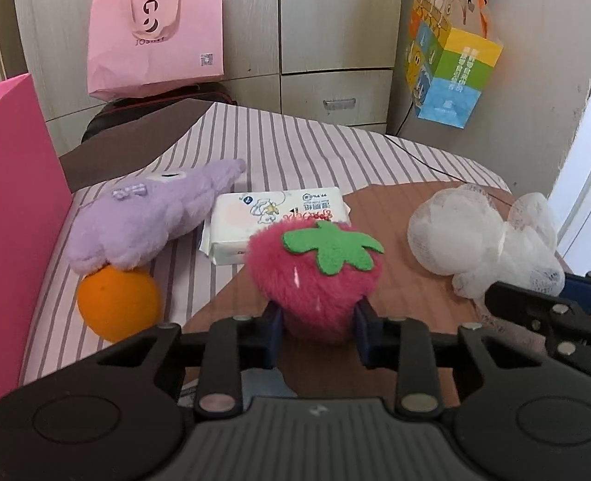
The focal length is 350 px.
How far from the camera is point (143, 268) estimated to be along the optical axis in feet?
0.502

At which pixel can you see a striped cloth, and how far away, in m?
(312,145), 0.299 m

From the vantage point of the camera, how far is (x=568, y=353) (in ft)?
0.283

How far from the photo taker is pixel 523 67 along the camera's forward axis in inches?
17.21

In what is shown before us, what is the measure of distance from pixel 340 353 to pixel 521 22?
0.609 meters

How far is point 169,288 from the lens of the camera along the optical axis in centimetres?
18.4

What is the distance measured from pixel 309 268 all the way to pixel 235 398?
0.078 metres

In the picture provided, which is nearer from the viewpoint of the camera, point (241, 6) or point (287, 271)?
point (287, 271)

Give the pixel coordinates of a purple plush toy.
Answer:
(150, 214)

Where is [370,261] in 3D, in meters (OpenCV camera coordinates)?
(0.033, 0.009, 0.148)

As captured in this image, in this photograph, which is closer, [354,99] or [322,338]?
[322,338]

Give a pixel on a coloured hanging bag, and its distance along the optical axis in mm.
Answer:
[448,71], 503 mm

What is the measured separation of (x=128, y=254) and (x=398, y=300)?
0.136 meters

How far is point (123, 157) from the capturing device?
0.305 m

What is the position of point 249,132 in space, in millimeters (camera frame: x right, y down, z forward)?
(-46, -106, 327)

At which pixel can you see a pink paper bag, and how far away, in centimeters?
[155,34], 59.7 centimeters

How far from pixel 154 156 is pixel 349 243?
0.782ft

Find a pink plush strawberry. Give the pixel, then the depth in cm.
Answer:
[314,279], 13.6 cm

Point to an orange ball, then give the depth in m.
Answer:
(120,302), 0.140 m

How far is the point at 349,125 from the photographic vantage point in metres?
1.028

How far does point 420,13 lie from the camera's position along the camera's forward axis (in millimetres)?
571

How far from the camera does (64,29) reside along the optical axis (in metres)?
0.596

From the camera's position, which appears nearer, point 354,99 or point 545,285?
point 545,285
